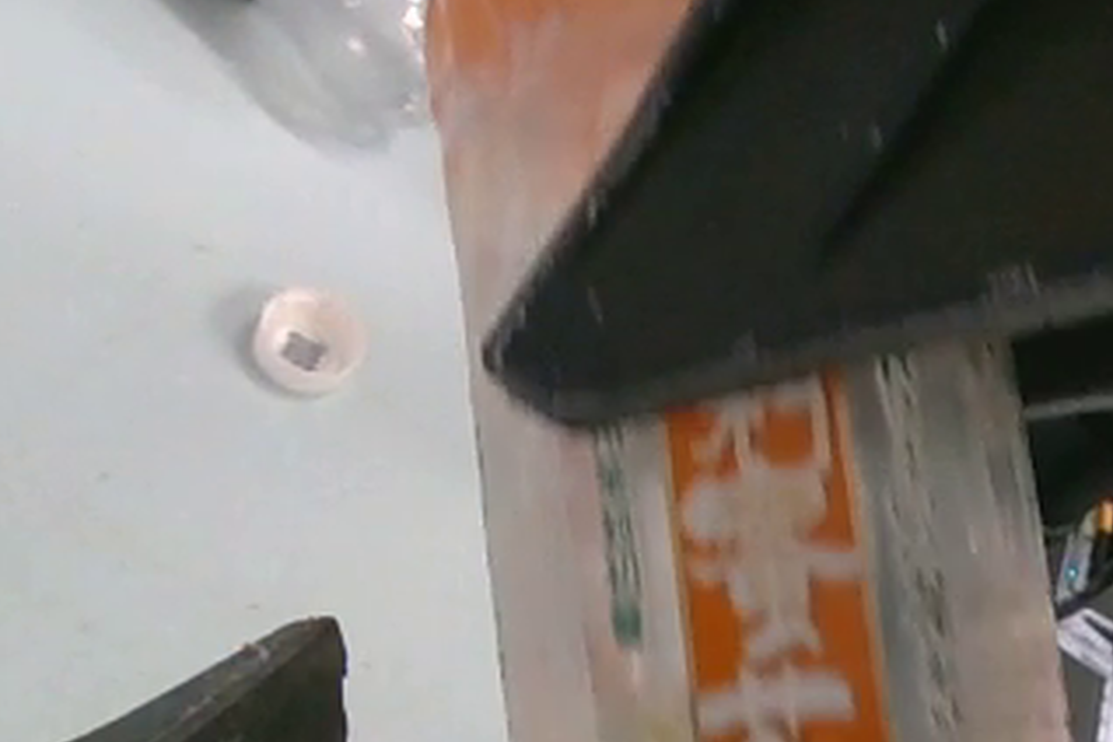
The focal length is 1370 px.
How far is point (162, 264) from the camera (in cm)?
39.6
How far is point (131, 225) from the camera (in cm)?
39.5
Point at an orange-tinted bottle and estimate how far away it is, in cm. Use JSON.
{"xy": [785, 680], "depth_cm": 13.6}
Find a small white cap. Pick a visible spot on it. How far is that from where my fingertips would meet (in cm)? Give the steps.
Where the fingertips would meet: pixel (743, 642), depth ≈ 14.9 cm
Small white cap: pixel (302, 337), depth ≈ 41.0 cm
Ahead = object depth − fingertip depth = 41.0 − 14.9 = 26.1 cm
Right of the fingertips ≈ -13.6 cm
Down from the fingertips ≈ -6.0 cm
Straight-line distance = √(ahead² + right² + down²) = √(26.1² + (-13.6)² + (-6.0)²) = 30.0 cm
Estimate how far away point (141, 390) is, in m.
0.374
